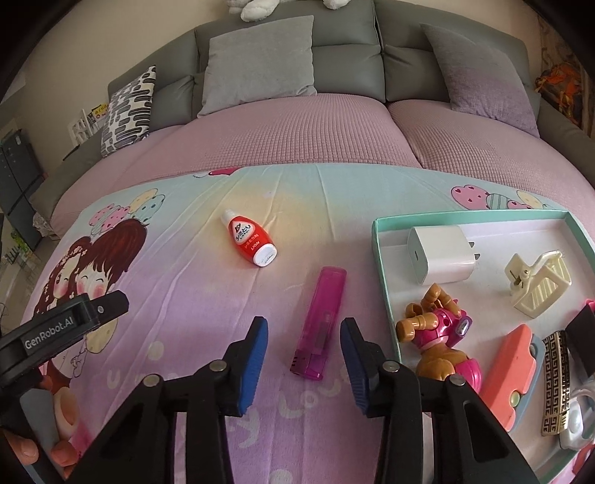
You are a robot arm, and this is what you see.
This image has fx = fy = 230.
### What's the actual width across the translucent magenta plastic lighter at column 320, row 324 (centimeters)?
Approximately 1.9 cm

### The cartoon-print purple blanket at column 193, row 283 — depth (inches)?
Approximately 7.2 in

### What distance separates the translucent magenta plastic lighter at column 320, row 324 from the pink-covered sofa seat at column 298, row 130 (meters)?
Approximately 0.356 m

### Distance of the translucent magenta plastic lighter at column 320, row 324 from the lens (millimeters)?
Approximately 142 mm

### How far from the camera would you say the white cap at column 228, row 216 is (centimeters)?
Approximately 20.8 cm

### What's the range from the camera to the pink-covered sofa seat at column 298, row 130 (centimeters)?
Approximately 36.5 cm

